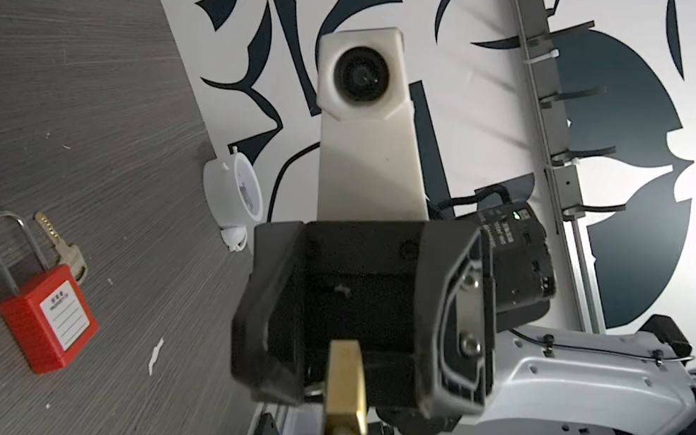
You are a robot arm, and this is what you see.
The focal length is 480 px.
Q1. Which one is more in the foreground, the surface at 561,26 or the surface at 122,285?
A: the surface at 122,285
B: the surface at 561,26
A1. A: the surface at 122,285

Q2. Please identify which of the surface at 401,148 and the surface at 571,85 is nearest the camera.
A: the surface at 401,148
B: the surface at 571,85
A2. A: the surface at 401,148

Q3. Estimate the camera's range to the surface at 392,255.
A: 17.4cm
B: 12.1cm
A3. A: 17.4cm

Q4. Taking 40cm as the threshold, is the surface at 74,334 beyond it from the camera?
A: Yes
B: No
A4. B: No

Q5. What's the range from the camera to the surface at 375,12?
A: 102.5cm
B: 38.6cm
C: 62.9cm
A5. C: 62.9cm

